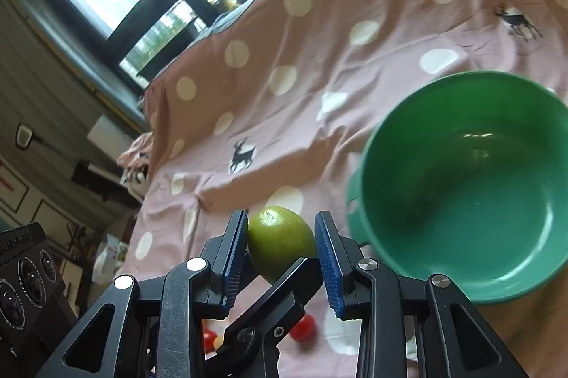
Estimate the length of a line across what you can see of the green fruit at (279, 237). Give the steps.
Actual span: about 3.3 cm
Endpoints: (249, 256), (306, 222)
Span in pixels = sqrt((306 - 249)^2 + (256 - 222)^2) = 66 px
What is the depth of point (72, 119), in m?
1.093
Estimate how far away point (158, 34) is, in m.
1.182
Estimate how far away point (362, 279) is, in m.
0.072
